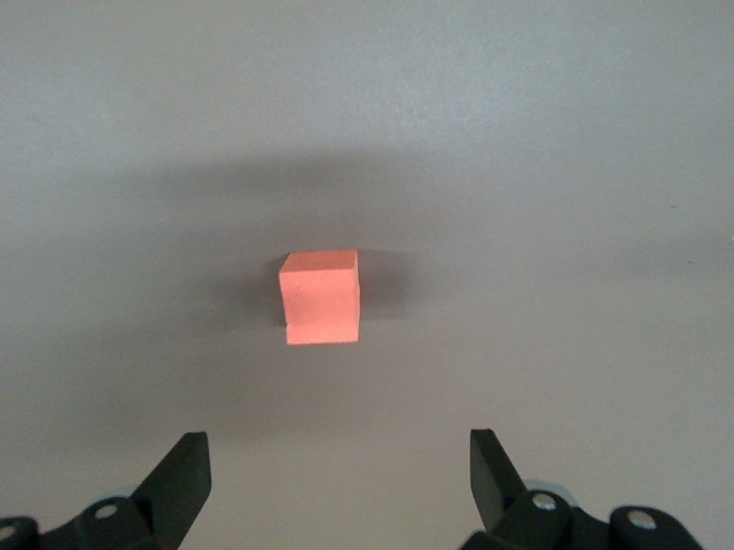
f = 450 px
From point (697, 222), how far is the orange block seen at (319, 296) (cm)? 33.5 cm
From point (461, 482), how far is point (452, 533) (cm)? 7.4 cm
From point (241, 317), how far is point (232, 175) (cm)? 13.3 cm
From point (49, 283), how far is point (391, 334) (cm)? 32.5 cm
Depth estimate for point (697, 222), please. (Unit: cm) 38.5 cm
